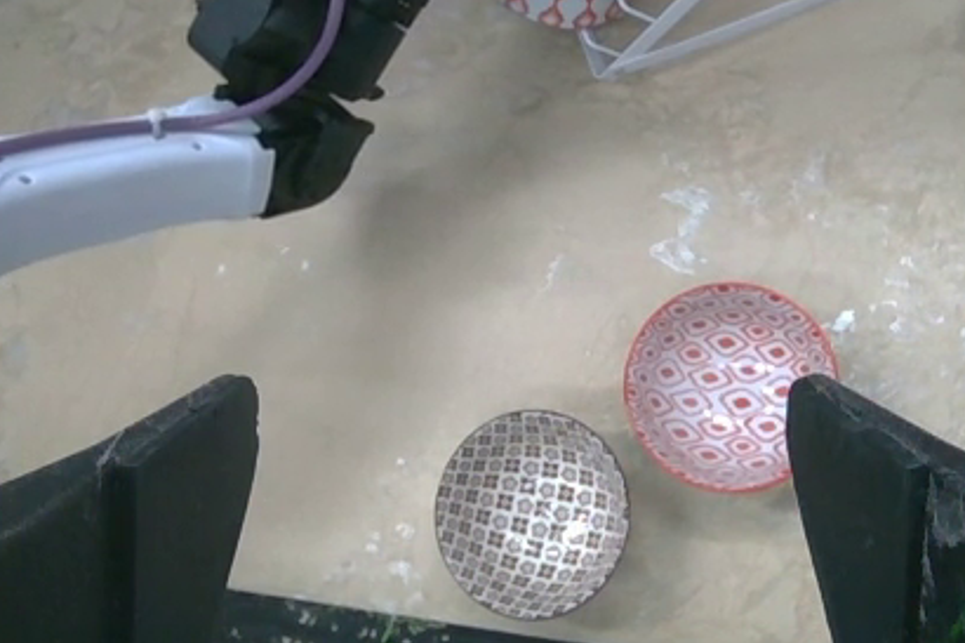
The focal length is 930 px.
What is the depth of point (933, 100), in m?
0.578
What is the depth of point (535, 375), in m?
0.604
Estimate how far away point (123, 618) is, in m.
0.104
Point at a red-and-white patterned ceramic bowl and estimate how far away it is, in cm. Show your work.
Position in the image: (716, 356)
Opposite edges: (680, 479), (766, 290)
Apparent span = √((766 - 680)² + (479 - 290)²) = 208 px
Real span ≈ 11.7 cm
Distance from the camera = focal length × real span / apparent span = 930 × 11.7 / 208 = 52.3 cm
